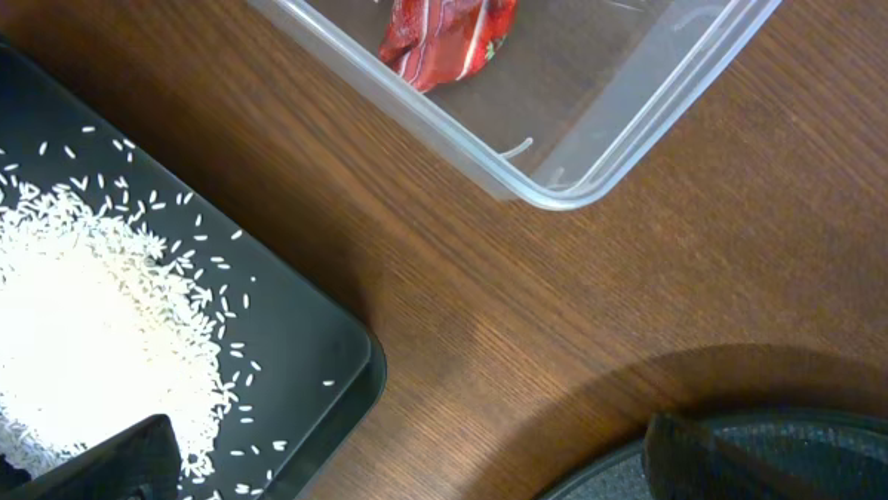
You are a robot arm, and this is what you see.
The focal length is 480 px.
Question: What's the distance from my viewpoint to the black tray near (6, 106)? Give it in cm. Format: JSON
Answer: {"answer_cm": 23.6}

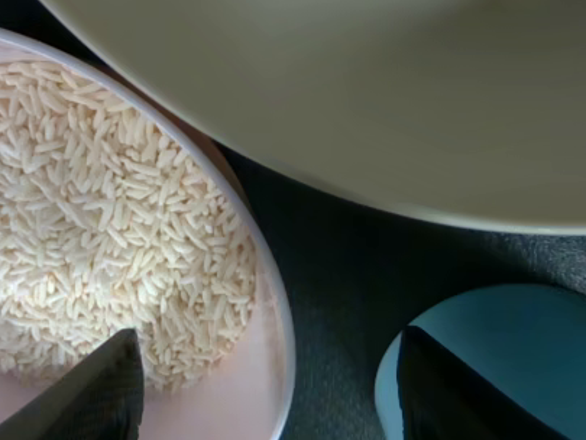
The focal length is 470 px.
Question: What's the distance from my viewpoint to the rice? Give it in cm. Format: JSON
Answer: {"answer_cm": 11.3}

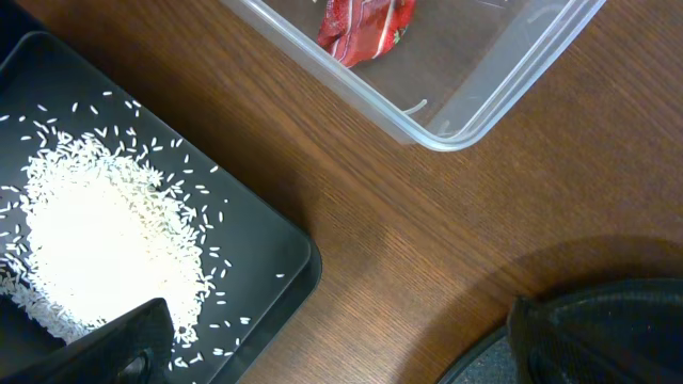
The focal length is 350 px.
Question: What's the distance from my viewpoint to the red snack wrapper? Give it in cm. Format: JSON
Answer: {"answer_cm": 21.6}

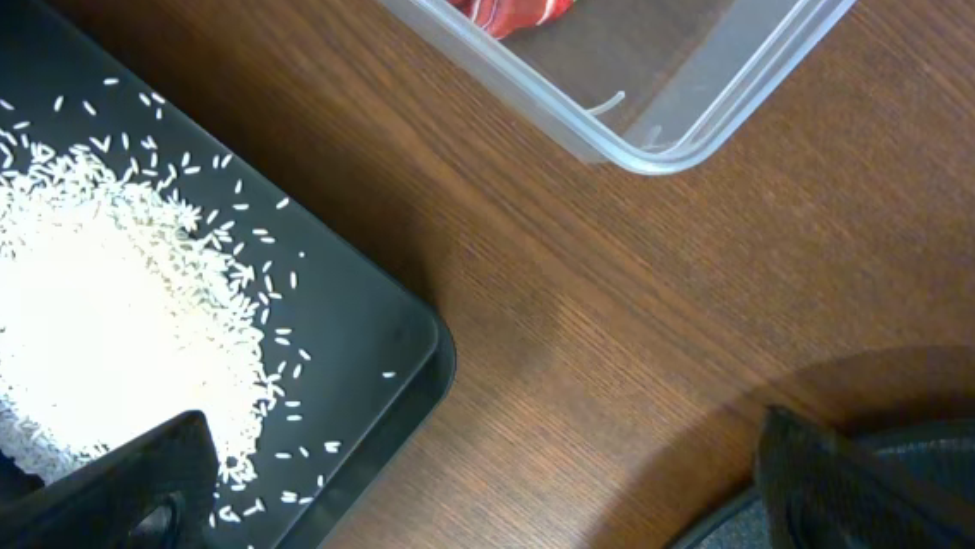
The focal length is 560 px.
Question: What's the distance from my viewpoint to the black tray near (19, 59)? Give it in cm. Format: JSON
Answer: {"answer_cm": 23.6}

